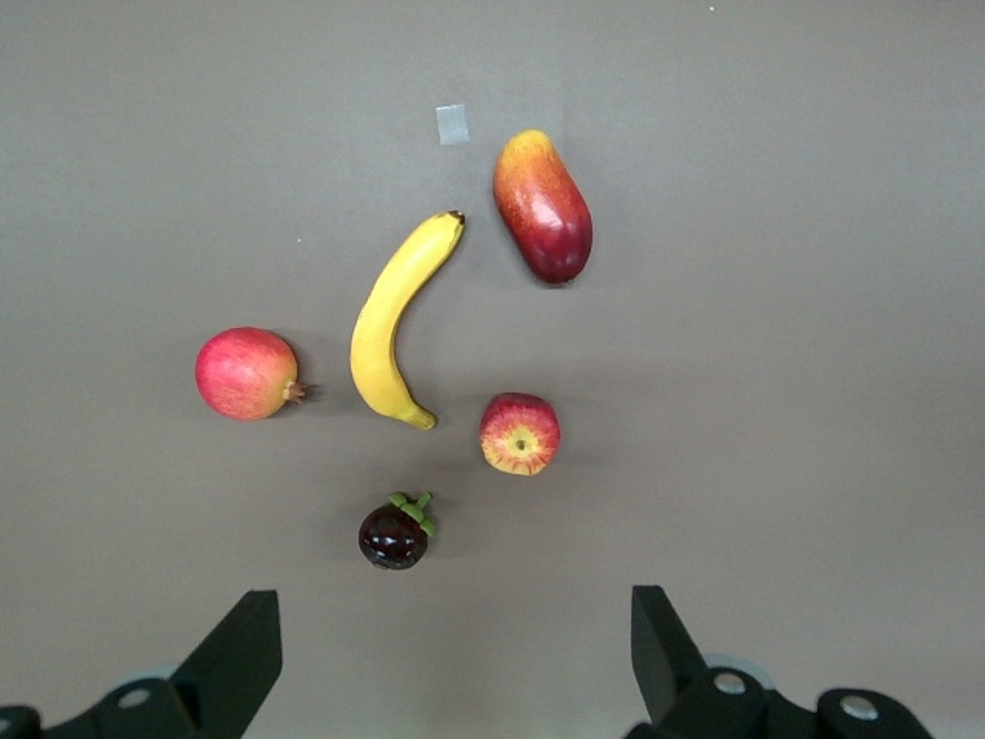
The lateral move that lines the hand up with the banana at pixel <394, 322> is 7.7 cm to the left.
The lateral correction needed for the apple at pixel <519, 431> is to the right.
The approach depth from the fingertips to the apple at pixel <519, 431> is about 32.4 cm.
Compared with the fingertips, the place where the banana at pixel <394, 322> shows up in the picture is higher.
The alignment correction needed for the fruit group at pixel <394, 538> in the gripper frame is 8.0 cm to the left and 11.0 cm down.
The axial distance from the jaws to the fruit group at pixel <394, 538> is 34.7 cm.
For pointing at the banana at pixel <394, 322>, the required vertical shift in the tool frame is up.
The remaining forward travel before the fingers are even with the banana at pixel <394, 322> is 34.7 cm.
